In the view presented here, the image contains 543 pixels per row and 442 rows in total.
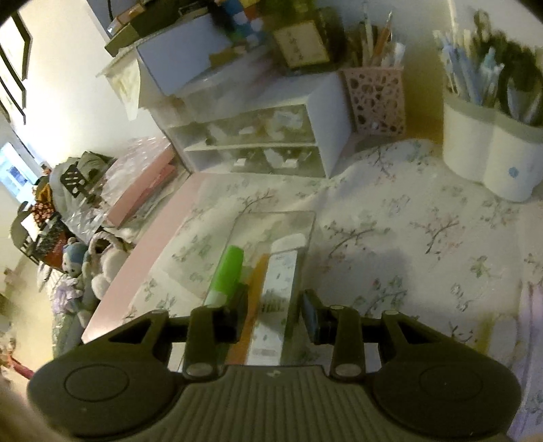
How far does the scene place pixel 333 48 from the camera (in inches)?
8.74

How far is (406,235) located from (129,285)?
0.321m

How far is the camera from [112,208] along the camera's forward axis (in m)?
0.453

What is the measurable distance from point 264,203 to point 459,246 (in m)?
0.204

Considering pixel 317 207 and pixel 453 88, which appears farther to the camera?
pixel 317 207

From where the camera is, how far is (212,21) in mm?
220

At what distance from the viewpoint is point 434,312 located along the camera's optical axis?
0.152 meters

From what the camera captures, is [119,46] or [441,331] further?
[119,46]

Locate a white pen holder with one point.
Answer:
(489, 160)

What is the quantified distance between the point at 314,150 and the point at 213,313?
0.204 metres

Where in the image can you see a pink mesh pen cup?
[377, 99]

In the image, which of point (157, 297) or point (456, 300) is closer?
point (456, 300)

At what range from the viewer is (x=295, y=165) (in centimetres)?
27.0

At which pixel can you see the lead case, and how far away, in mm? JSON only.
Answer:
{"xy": [277, 296], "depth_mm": 144}

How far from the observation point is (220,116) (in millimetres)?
248

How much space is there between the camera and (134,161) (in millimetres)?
536

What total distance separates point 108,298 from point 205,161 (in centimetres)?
25.1

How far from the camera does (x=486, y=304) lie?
13.5 cm

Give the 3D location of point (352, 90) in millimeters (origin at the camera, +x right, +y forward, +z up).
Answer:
(94, 256, 173)

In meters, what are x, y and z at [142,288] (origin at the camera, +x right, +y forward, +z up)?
(-0.159, 0.273, -0.063)

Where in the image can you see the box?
(305,224)
